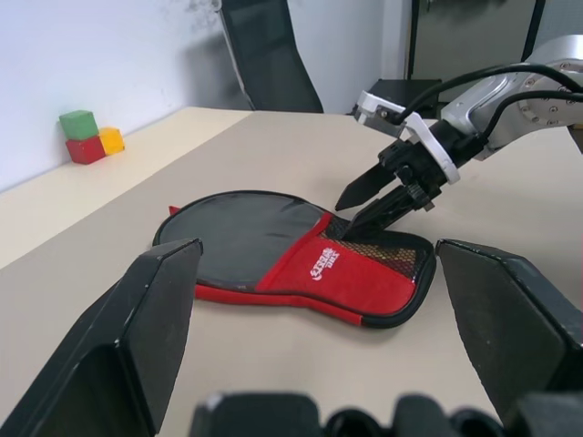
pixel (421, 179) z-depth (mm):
316
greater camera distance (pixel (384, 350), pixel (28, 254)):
pixel (28, 254)
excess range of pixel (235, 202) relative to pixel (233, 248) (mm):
86
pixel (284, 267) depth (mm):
325
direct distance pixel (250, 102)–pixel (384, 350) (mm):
826
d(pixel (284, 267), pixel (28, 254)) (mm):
316
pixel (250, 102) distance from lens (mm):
960
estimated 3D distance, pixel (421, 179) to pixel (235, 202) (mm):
226
